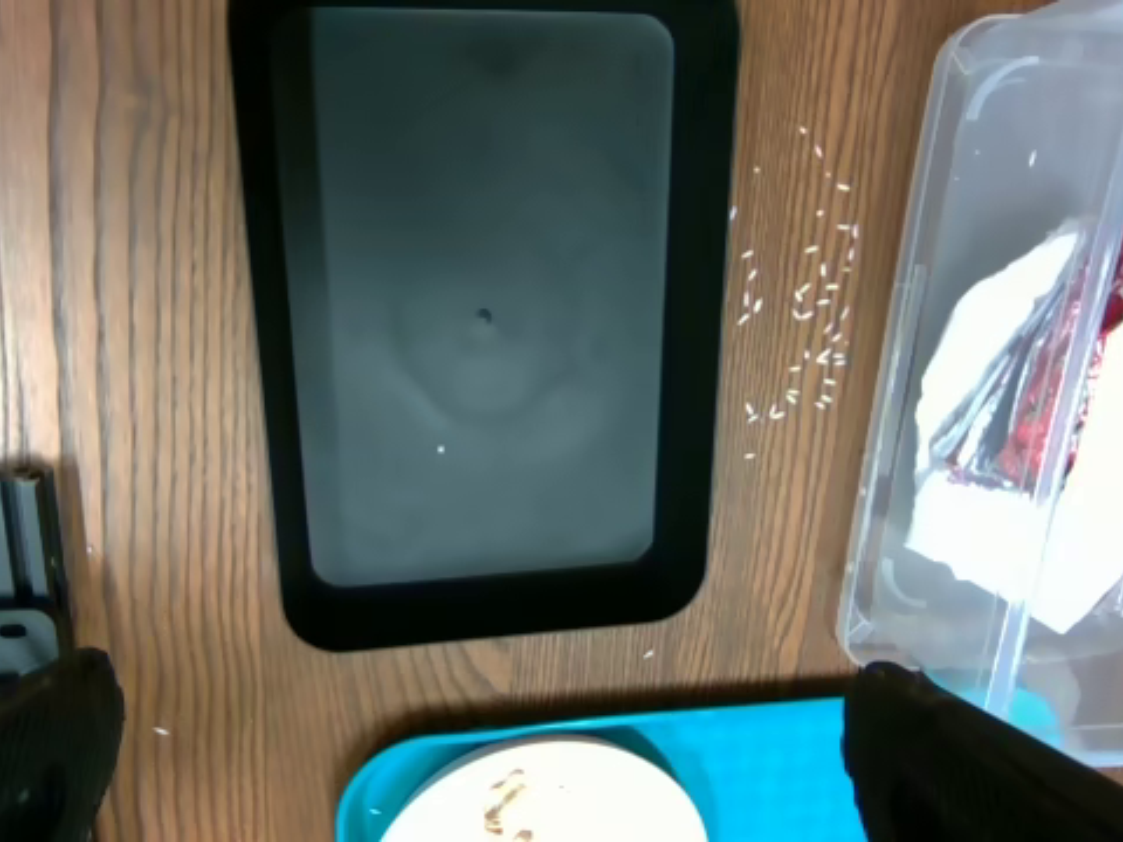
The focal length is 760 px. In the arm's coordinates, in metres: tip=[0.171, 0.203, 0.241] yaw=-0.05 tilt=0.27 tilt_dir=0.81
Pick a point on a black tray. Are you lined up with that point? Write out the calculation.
Black tray: at (485, 305)
Spot straight below the gripper: (384, 360)
Error right in the image ≈ 0.045 m
Error up in the image ≈ 0.023 m
Image right, in the arm's axes = (cos(yaw), sin(yaw)) = (cos(-0.05), sin(-0.05)) = (0.999, -0.050)
Image up, in the arm's axes = (-sin(yaw), cos(yaw)) = (0.050, 0.999)
Move = error right · image right + error up · image up = 0.045 · (0.999, -0.050) + 0.023 · (0.050, 0.999) = (0.046, 0.021) m
Goal = tip + move = (0.171, 0.203) + (0.046, 0.021) = (0.217, 0.224) m
Length of the move = √(0.046² + 0.021²) = 0.051 m
Lined up (within 0.02 m)? 0.051 ≥ 0.02, so no
